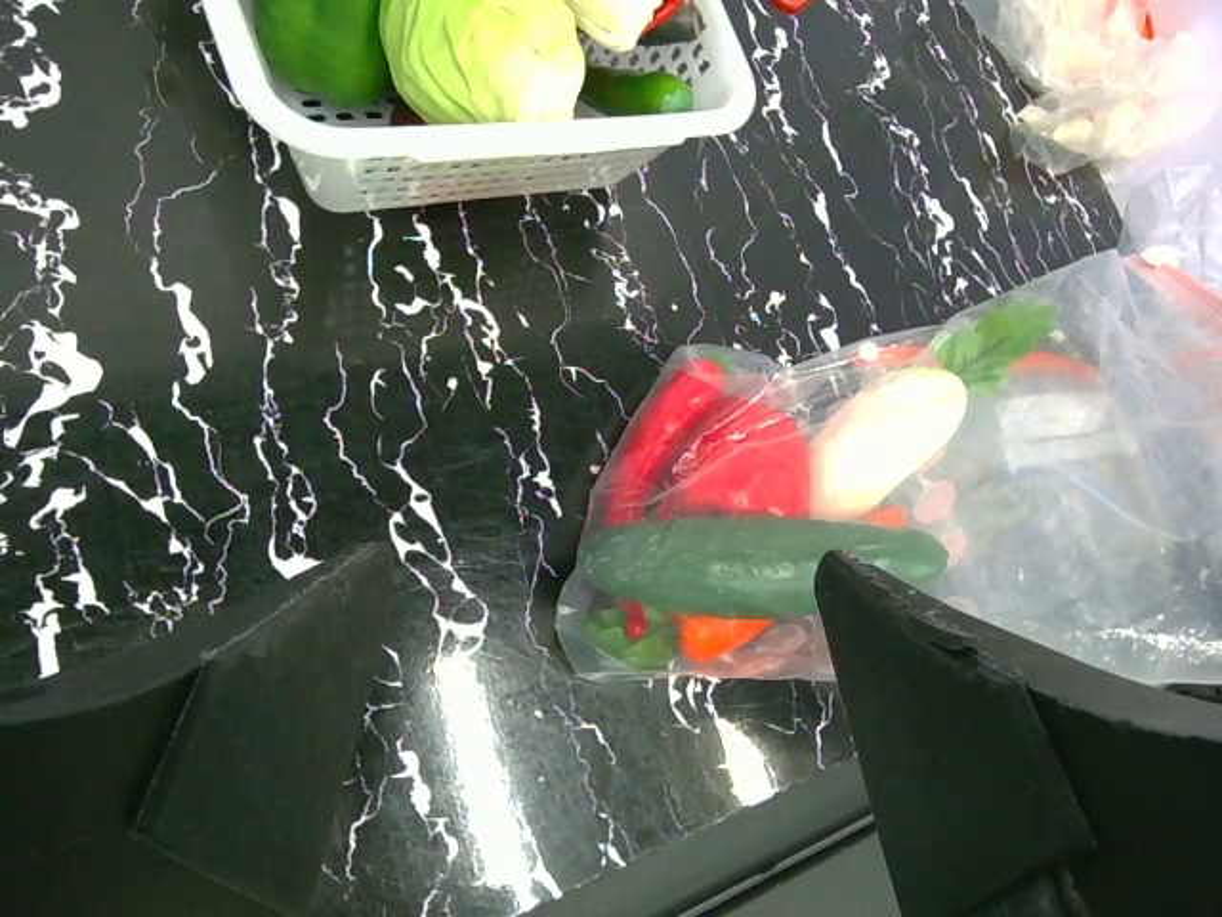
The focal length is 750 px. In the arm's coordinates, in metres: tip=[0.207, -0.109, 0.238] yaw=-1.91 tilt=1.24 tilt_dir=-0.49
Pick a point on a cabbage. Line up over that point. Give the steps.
Cabbage: pixel (472, 62)
Going straight down, the gripper lands at: (419, 656)
Error right in the image ≈ -0.019 m (measured in the arm's xy plane; from this camera angle, the point appears right of the landing spot)
Error up in the image ≈ 0.245 m
Image right, in the arm's axes = (cos(yaw), sin(yaw)) = (cos(-1.91), sin(-1.91)) = (-0.333, -0.943)
Image up, in the arm's axes = (-sin(yaw), cos(yaw)) = (0.943, -0.333)
Move = error right · image right + error up · image up = -0.019 · (-0.333, -0.943) + 0.245 · (0.943, -0.333) = (0.237, -0.064) m
New position = tip + move = (0.207, -0.109) + (0.237, -0.064) = (0.444, -0.173) m
Length of the move = √(0.237² + (-0.064)²) = 0.245 m
Lined up before the move (within 0.02 m)? 0.245 ≥ 0.02, so no
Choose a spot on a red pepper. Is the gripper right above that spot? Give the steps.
Red pepper: pixel (669, 419)
Going straight down, the gripper lands at: (419, 656)
Error right in the image ≈ 0.115 m
Error up in the image ≈ 0.127 m
Image right, in the arm's axes = (cos(yaw), sin(yaw)) = (cos(-1.91), sin(-1.91)) = (-0.333, -0.943)
Image up, in the arm's axes = (-sin(yaw), cos(yaw)) = (0.943, -0.333)
Move = error right · image right + error up · image up = 0.115 · (-0.333, -0.943) + 0.127 · (0.943, -0.333) = (0.081, -0.151) m
New position = tip + move = (0.207, -0.109) + (0.081, -0.151) = (0.288, -0.260) m
Length of the move = √(0.081² + (-0.151)²) = 0.171 m
Lined up (within 0.02 m)? 0.171 ≥ 0.02, so no
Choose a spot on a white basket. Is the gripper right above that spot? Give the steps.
White basket: pixel (413, 176)
Going straight down, the gripper lands at: (419, 656)
Error right in the image ≈ -0.033 m
Error up in the image ≈ 0.228 m
Image right, in the arm's axes = (cos(yaw), sin(yaw)) = (cos(-1.91), sin(-1.91)) = (-0.333, -0.943)
Image up, in the arm's axes = (-sin(yaw), cos(yaw)) = (0.943, -0.333)
Move = error right · image right + error up · image up = -0.033 · (-0.333, -0.943) + 0.228 · (0.943, -0.333) = (0.226, -0.045) m
New position = tip + move = (0.207, -0.109) + (0.226, -0.045) = (0.433, -0.154) m
Length of the move = √(0.226² + (-0.045)²) = 0.230 m
Lined up (within 0.02 m)? 0.230 ≥ 0.02, so no
